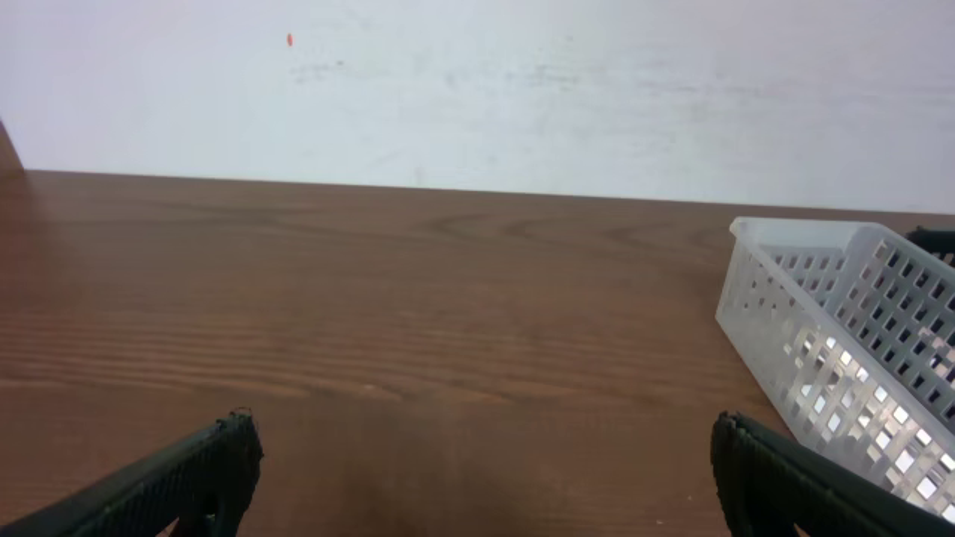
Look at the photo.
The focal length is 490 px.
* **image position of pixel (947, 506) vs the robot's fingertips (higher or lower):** lower
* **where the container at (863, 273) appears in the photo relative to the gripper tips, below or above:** above
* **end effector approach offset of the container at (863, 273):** 27.4 cm
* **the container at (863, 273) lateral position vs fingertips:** right 30.7 cm
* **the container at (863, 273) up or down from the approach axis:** down
